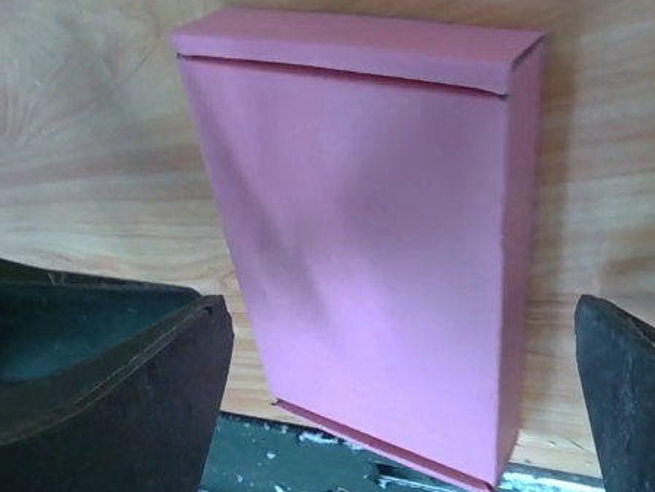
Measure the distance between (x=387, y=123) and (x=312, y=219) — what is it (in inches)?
1.48

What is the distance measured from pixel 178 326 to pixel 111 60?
11.4cm

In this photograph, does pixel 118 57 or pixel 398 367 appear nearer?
pixel 398 367

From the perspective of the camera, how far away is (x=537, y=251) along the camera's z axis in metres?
0.152

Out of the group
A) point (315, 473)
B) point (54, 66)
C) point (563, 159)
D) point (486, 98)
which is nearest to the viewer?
point (486, 98)

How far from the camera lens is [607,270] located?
0.144 meters

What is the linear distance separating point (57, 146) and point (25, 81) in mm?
26

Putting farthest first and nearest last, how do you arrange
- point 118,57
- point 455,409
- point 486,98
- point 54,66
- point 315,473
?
point 315,473 > point 54,66 > point 118,57 > point 455,409 > point 486,98

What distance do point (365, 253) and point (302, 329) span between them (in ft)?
0.143

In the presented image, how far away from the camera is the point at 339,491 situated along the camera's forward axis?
0.282 metres

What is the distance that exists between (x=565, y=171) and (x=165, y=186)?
0.141m

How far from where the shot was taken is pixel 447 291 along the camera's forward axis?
14.3 cm

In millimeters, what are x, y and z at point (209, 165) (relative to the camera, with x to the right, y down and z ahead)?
(-30, -21, 165)

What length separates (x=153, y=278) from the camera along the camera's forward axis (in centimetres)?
26.6

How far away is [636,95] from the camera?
118 millimetres

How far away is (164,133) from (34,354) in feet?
0.252

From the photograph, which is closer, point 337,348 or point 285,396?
point 337,348

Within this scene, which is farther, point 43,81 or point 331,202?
point 43,81

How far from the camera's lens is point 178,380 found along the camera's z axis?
0.119 meters

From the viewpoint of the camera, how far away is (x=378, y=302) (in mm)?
159

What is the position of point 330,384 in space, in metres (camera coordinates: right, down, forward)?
(0.002, 0.042, 0.193)

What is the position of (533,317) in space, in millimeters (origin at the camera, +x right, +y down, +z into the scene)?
(56, 19, 165)

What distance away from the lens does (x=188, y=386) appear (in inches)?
4.92
